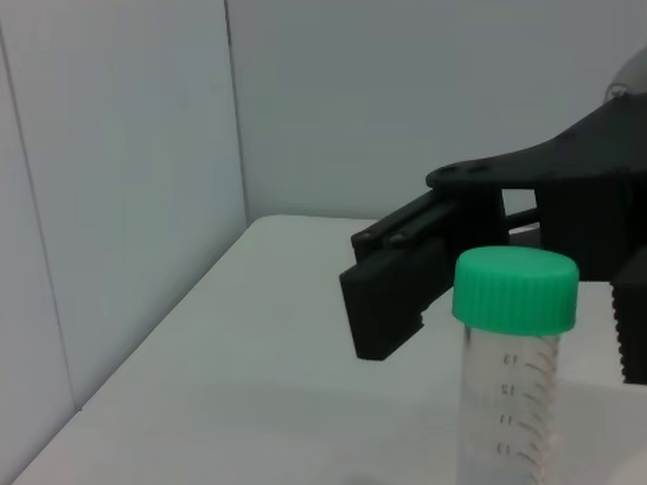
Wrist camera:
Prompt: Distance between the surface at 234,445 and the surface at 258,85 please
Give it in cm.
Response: 42 cm.

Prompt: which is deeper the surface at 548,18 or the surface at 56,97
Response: The surface at 548,18.

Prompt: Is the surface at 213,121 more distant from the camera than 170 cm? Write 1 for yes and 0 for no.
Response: 0

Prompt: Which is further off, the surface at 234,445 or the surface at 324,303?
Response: The surface at 324,303.

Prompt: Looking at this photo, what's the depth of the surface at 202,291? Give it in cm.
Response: 73 cm.

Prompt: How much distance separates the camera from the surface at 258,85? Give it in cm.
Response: 84 cm.

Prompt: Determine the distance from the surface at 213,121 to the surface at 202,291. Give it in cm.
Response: 17 cm.

